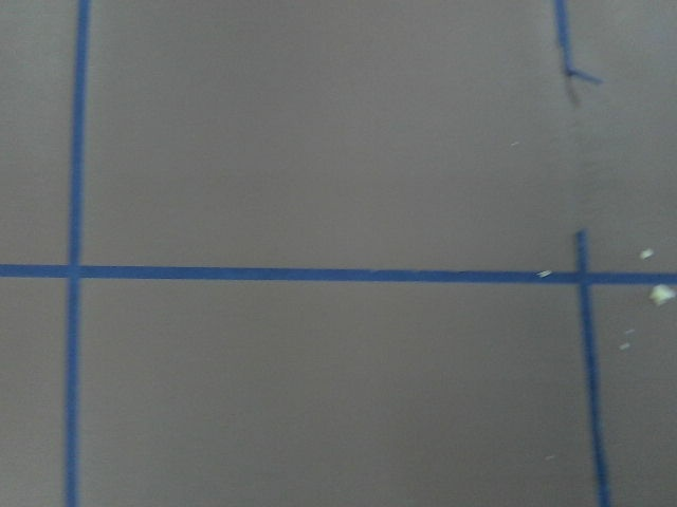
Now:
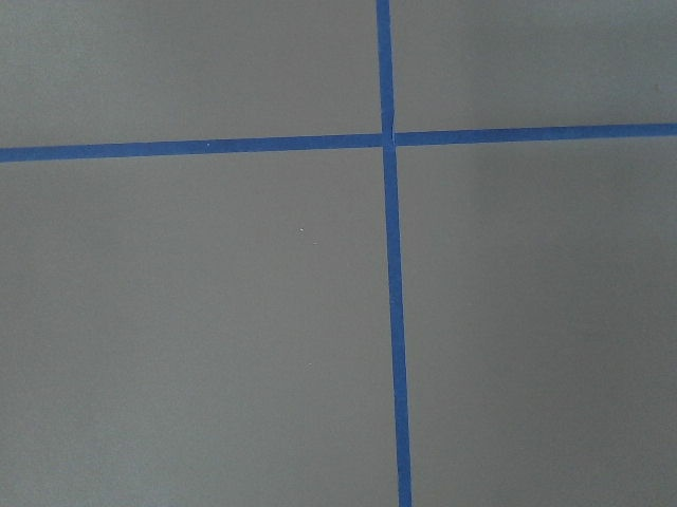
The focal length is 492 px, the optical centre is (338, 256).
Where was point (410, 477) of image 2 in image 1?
out of view
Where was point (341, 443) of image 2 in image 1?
out of view
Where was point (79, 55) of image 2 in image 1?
out of view
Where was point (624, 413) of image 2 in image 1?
out of view
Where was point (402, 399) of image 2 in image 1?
out of view
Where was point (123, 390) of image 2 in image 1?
out of view
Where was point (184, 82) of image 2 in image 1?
out of view
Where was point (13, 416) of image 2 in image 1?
out of view
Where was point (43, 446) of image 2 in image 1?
out of view
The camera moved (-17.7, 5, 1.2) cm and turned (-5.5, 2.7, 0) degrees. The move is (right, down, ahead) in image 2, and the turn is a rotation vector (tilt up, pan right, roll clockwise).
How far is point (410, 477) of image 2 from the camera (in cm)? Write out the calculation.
In image 1: out of view, so can't triangulate
Depth by eye ≈ 36.6 cm
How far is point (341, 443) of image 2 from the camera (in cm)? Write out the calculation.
In image 1: out of view, so can't triangulate
Depth by eye ≈ 36.3 cm
